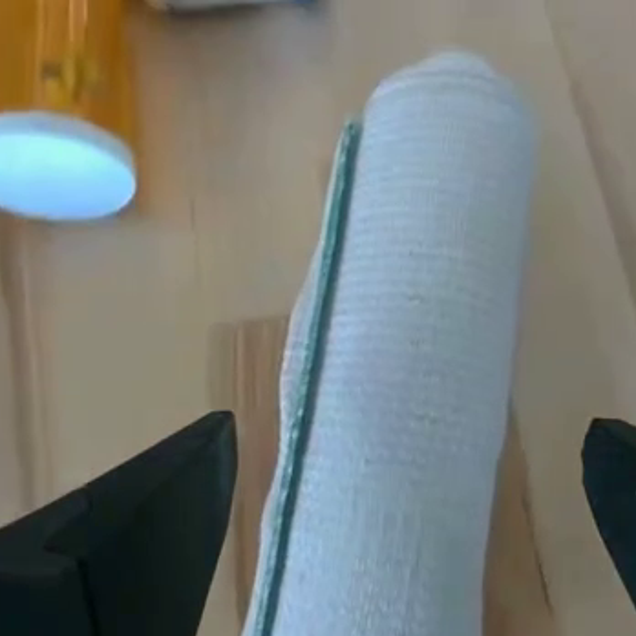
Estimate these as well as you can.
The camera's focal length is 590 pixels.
<question>Are the gripper fingertips closer than 10 cm to the white cap?</question>
<answer>nope</answer>
